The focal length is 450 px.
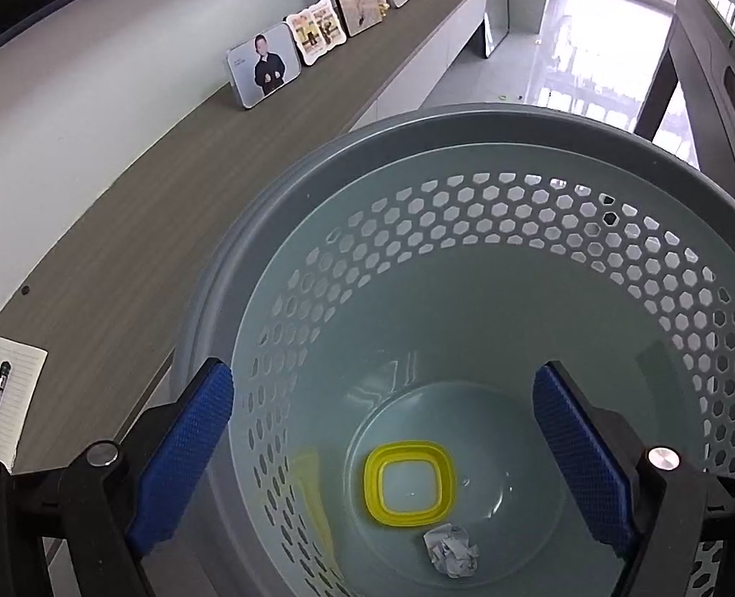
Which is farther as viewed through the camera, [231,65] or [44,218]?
[231,65]

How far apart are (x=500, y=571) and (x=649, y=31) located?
3.079m

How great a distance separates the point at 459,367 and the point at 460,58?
172.0cm

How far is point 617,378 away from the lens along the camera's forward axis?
0.253 m

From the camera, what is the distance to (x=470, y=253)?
0.859 feet

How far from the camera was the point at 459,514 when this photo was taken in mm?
315

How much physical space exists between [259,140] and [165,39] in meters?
0.257

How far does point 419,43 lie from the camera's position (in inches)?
36.90

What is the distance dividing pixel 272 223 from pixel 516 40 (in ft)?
7.054

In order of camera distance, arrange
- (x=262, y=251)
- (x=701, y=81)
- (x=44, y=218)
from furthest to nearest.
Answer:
(x=44, y=218)
(x=701, y=81)
(x=262, y=251)

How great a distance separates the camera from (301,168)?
0.570 feet

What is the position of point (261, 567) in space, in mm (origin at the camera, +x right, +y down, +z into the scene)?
(-28, 72, 101)

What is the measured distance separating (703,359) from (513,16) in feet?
7.321

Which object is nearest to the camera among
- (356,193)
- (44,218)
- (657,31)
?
(356,193)

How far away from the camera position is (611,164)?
19.9 centimetres

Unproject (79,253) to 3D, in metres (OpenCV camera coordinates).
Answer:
(-0.433, -0.054, 0.571)

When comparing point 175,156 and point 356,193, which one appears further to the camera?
point 175,156

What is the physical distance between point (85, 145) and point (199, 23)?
311 millimetres

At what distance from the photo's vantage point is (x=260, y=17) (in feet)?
2.626

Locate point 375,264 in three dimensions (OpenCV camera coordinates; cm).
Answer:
(0.5, -1.8, 24.1)

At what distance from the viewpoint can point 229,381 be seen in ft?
0.388

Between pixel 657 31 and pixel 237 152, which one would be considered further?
pixel 657 31

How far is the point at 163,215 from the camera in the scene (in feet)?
2.006
